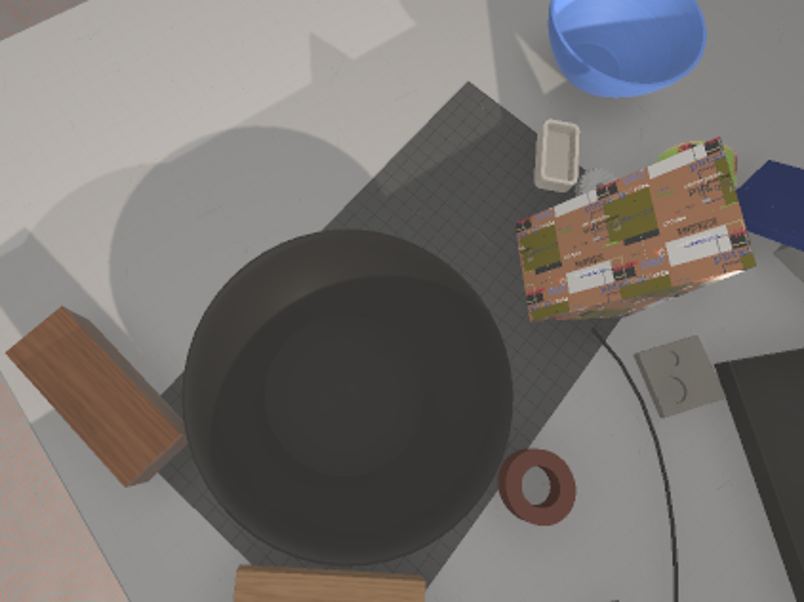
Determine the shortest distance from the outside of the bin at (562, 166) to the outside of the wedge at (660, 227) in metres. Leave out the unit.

0.031

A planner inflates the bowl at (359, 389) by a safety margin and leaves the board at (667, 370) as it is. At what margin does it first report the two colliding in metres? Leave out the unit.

0.163

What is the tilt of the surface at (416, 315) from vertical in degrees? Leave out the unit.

40

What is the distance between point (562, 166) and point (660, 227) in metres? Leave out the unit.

0.151

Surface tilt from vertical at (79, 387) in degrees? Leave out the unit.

90

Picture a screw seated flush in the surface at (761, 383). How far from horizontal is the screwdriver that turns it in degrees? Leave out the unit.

90

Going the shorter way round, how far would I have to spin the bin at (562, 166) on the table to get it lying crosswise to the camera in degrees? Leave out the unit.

82

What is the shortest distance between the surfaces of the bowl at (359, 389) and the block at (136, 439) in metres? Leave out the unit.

0.016

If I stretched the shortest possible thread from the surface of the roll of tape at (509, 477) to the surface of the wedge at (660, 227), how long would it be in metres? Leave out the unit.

0.112

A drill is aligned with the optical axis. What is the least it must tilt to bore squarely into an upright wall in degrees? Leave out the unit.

73

